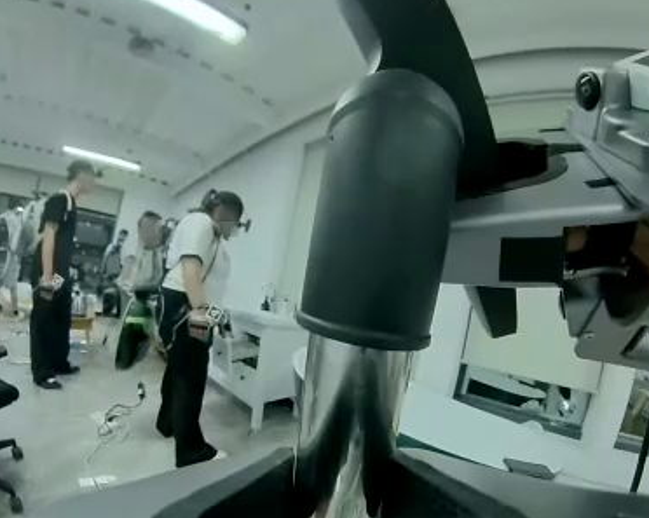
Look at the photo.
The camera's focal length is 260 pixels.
Estimate the distance from the camera to the spot at <437, 386>. Tell me briefly.
Answer: Maybe 1.31 m.
What's the depth of the spot at <562, 232> in this frame? Answer in a sentence.
Answer: It's roughly 0.07 m from the lens.
depth check: the spot at <571, 424> vs the spot at <112, 414>, which is farther
Tell me briefly.
Answer: the spot at <112, 414>
Of the spot at <110, 154> and the spot at <98, 215>, which sits deeper in the scene? Tell me briefly.
Answer: The spot at <98, 215>.
Depth of the spot at <292, 436> from the viewer? Tell me briefly.
Answer: About 1.47 m from the camera.
